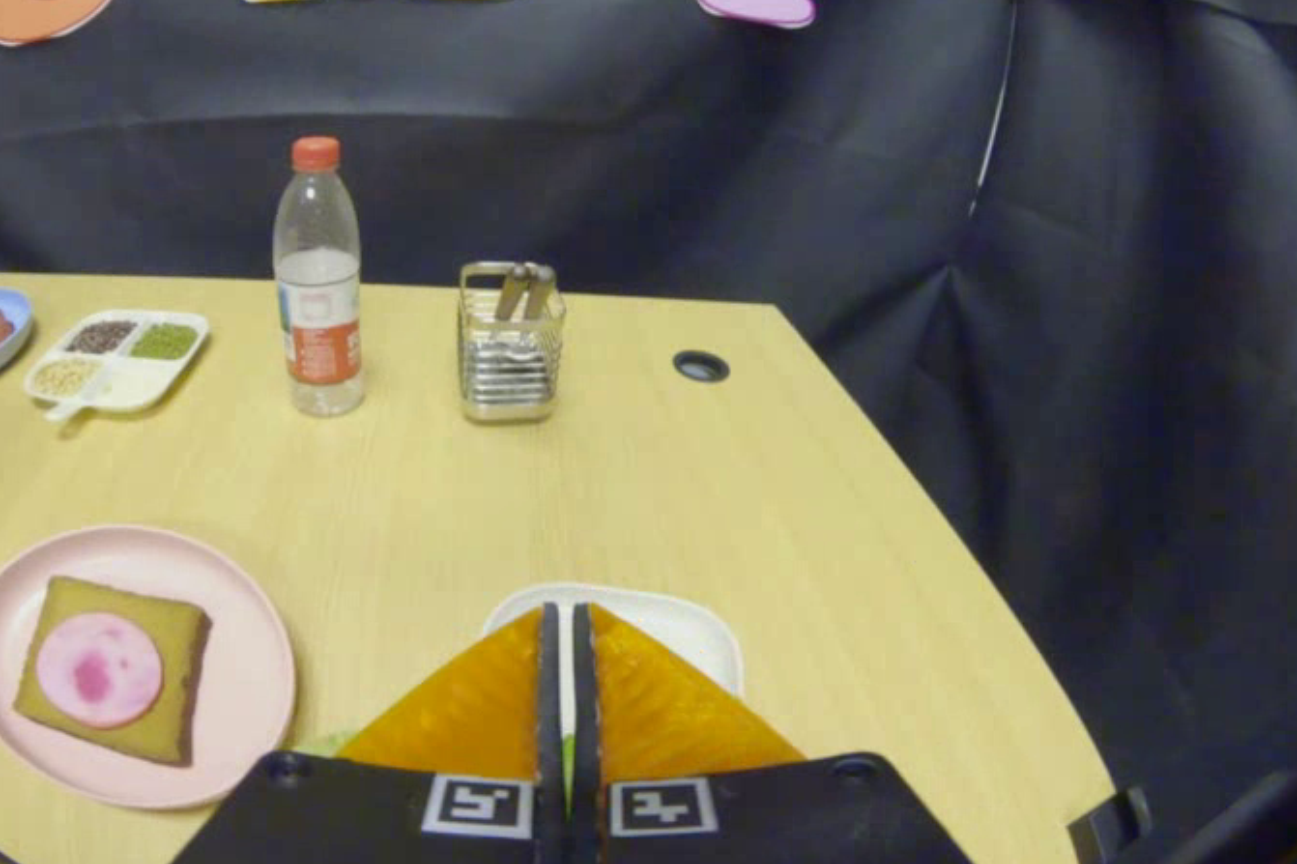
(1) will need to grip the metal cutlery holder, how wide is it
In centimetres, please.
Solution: 7.8cm.
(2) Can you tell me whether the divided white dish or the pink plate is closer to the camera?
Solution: The pink plate.
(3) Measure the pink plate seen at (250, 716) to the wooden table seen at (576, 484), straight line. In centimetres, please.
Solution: 28.6cm.
